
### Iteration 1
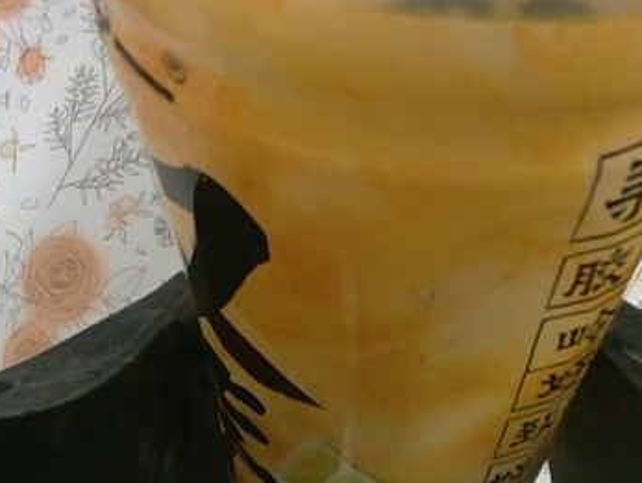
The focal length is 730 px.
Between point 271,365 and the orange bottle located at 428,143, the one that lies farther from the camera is point 271,365.

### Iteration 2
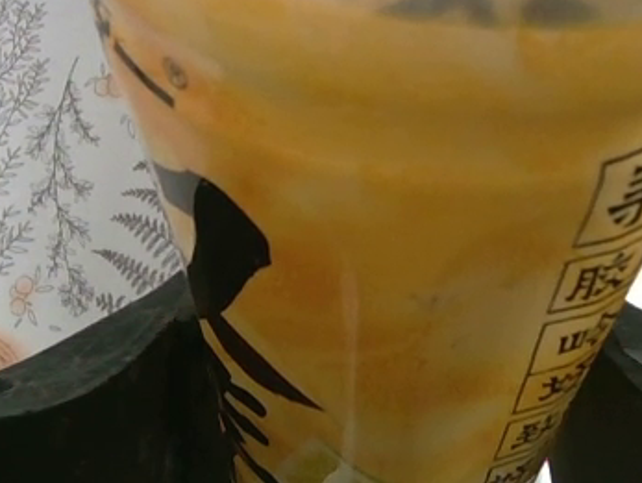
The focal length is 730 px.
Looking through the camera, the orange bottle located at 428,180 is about 6 cm away.

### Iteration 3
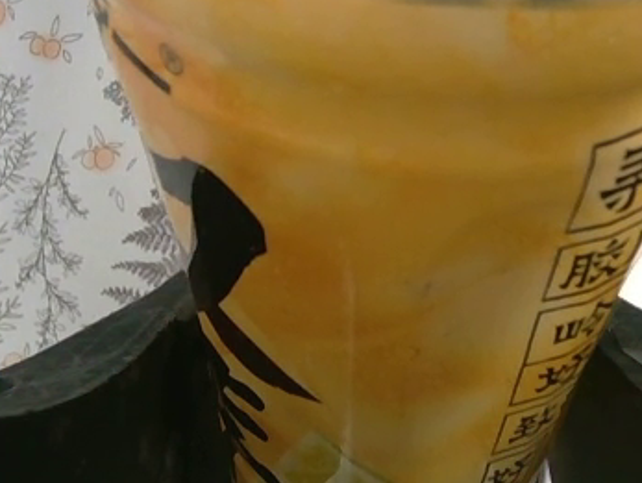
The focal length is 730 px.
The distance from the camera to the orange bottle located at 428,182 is 6 cm.

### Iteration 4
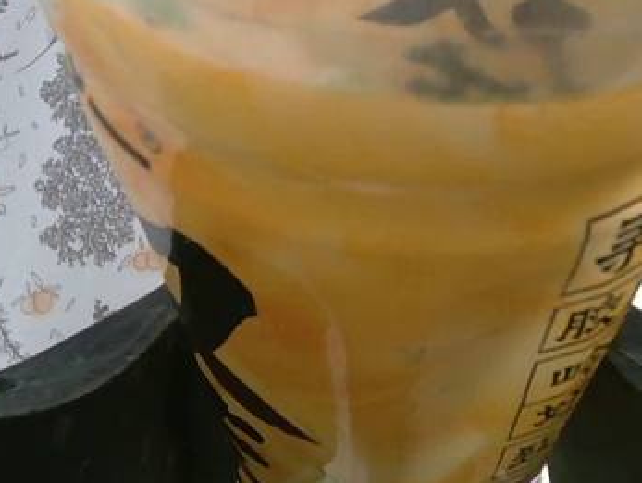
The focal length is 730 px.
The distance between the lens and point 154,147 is 6 cm.
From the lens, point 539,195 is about 6 cm away.

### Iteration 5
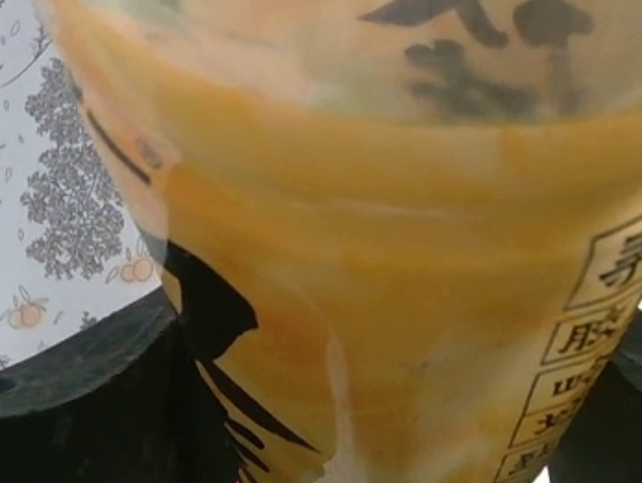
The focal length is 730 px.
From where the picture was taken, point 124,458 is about 8 cm away.
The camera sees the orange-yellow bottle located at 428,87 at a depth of 6 cm.

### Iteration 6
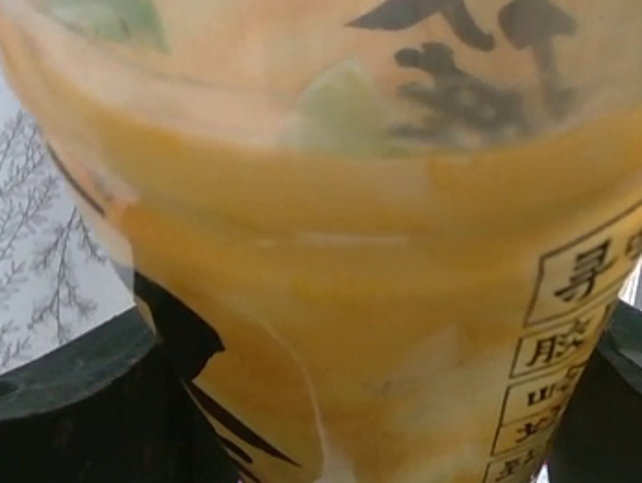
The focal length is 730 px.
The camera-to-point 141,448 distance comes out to 9 cm.
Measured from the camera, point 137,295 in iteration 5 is 37 cm away.
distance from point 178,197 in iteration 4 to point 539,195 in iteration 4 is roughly 3 cm
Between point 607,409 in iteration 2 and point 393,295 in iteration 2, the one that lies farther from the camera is point 607,409 in iteration 2.
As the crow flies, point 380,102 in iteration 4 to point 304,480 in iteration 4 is 6 cm.
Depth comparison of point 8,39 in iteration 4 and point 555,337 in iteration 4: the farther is point 8,39 in iteration 4.
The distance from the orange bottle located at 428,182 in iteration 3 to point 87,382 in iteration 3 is 4 cm.
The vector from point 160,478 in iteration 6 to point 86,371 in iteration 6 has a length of 2 cm.
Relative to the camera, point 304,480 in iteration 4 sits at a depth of 10 cm.
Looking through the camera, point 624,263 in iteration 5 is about 7 cm away.
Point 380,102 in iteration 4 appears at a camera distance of 6 cm.
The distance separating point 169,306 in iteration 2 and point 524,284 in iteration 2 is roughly 5 cm.
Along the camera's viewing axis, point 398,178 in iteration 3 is 6 cm out.
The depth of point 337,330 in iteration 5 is 7 cm.
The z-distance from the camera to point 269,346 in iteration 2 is 7 cm.
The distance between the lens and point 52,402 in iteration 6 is 7 cm.
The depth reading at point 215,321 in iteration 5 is 8 cm.
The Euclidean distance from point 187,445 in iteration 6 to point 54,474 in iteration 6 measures 4 cm.
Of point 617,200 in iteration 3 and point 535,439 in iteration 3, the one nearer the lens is point 617,200 in iteration 3.
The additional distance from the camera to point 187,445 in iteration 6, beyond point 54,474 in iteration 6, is 3 cm.
